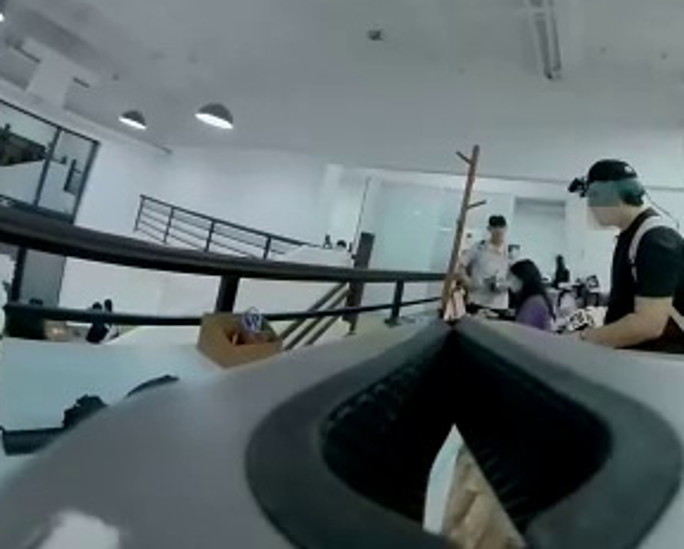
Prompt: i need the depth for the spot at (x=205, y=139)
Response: About 248.0in

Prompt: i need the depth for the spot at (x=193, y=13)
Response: About 156.3in

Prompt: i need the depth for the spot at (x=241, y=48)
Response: About 184.4in

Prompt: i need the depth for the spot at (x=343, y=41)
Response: About 159.0in

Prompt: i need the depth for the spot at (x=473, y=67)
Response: About 144.8in

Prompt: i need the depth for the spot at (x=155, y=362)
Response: About 39.5in

